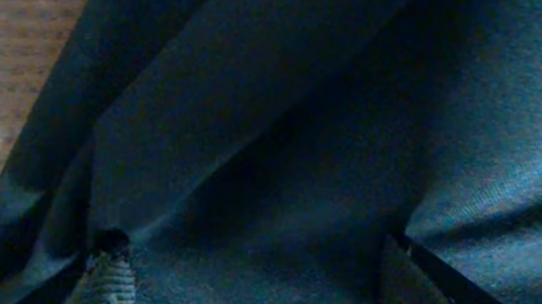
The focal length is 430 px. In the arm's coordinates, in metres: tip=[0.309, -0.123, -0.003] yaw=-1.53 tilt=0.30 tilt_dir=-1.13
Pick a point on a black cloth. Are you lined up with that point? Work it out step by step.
Black cloth: pixel (364, 65)
Spot straight below the gripper: (248, 249)
Error right in the picture ≈ 0.025 m
Error up in the picture ≈ 0.042 m
Picture right, in the arm's axes = (cos(yaw), sin(yaw)) = (cos(-1.53), sin(-1.53)) = (0.041, -0.999)
Picture up, in the arm's axes = (-sin(yaw), cos(yaw)) = (0.999, 0.041)
Move = error right · picture right + error up · picture up = 0.025 · (0.041, -0.999) + 0.042 · (0.999, 0.041) = (0.043, -0.023) m
New position = tip + move = (0.309, -0.123) + (0.043, -0.023) = (0.352, -0.146) m
Length of the move = √(0.043² + (-0.023)²) = 0.049 m
Lined up (within 0.02 m)? 0.049 ≥ 0.02, so no
